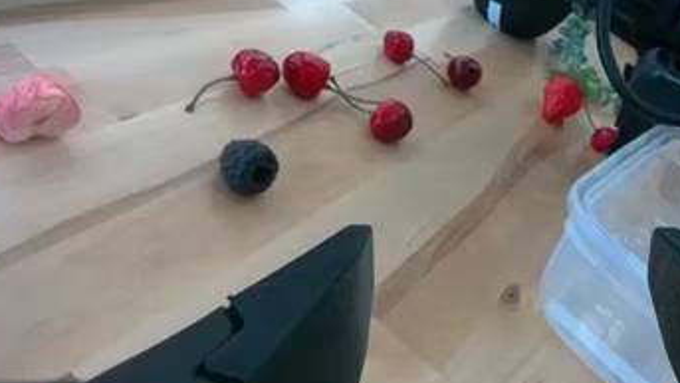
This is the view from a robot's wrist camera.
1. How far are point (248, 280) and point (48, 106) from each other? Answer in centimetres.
About 10.2 centimetres.
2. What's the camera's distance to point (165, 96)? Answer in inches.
About 12.9 inches.
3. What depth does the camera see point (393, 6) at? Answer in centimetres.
About 49.7 centimetres.
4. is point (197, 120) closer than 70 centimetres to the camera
Yes.
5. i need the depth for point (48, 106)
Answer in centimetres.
About 26.7 centimetres.
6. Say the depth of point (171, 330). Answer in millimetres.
About 243 millimetres.
